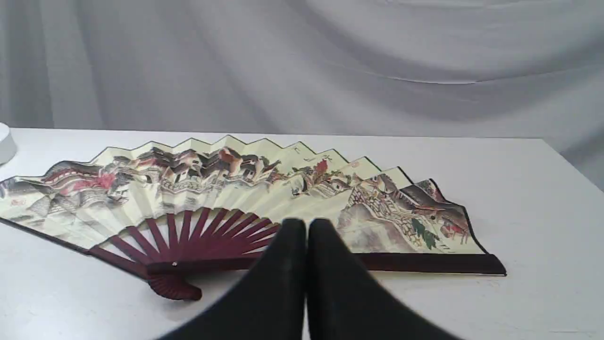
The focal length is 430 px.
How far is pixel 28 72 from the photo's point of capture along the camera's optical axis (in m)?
1.39

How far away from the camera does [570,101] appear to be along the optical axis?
1.60 metres

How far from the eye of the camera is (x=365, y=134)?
1625 mm

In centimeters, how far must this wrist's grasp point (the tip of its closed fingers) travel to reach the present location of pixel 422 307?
29.1

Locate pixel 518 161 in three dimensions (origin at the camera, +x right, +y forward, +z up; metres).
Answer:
(0.305, 0.616, -0.024)

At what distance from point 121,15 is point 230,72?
38.4 cm

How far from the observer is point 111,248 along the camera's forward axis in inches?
17.09

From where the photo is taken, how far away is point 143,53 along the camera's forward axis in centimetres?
143.8

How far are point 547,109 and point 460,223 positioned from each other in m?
1.38

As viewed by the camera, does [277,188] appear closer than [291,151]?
Yes

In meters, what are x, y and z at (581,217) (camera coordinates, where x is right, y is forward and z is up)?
(0.316, 0.495, -0.083)

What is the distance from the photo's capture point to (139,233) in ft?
1.49

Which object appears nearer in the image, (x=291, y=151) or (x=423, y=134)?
(x=291, y=151)

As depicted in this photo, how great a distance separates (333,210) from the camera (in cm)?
47.5

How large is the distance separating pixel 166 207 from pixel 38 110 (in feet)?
3.99

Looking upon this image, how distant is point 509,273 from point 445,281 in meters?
0.07

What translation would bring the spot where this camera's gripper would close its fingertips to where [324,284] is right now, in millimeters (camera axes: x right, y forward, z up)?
(3, -40, 3)

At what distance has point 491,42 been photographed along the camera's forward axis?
1.47m

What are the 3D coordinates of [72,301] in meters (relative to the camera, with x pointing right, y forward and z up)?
(-0.202, 0.374, -0.136)

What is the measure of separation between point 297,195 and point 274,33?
103.4 centimetres

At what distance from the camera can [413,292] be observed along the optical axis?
38.8 centimetres

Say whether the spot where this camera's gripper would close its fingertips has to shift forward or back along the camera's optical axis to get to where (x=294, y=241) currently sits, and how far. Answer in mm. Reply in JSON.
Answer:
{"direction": "back", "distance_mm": 22}

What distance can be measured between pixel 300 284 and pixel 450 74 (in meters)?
1.55

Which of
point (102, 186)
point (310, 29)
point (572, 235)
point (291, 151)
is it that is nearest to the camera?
point (572, 235)

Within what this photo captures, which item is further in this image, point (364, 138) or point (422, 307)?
point (364, 138)

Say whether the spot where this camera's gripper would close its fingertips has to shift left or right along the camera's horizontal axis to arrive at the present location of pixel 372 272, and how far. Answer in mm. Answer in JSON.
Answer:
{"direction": "right", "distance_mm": 63}

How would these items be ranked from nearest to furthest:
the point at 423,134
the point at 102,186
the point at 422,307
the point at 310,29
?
the point at 422,307
the point at 102,186
the point at 310,29
the point at 423,134
